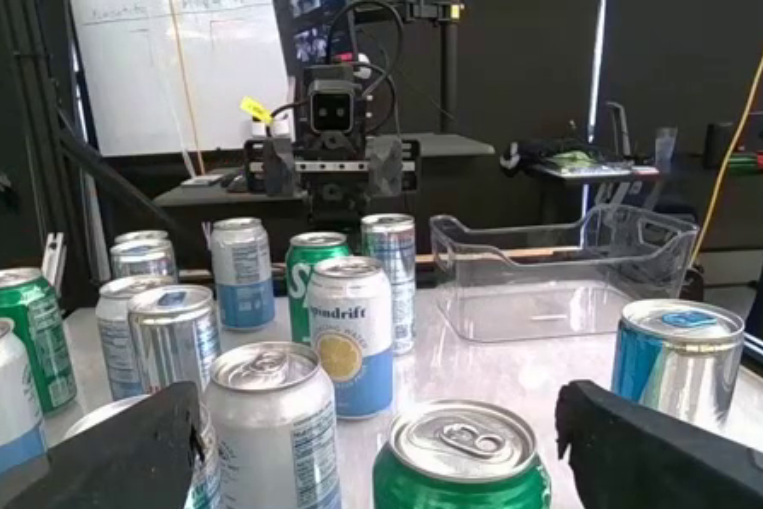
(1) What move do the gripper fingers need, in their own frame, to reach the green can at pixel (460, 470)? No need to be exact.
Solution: About 3 centimeters to the right, 6 centimeters down and 6 centimeters forward.
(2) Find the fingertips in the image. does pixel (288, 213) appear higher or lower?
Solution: In the image, pixel (288, 213) appears higher than the fingertips.
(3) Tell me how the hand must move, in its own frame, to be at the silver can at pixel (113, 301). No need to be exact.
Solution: The TCP reaches the silver can at pixel (113, 301) after a tool-frame translation of 17 centimeters to the left, 8 centimeters down and 27 centimeters forward.
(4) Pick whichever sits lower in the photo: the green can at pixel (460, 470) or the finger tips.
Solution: In the photo, the green can at pixel (460, 470) appears lower than the finger tips.
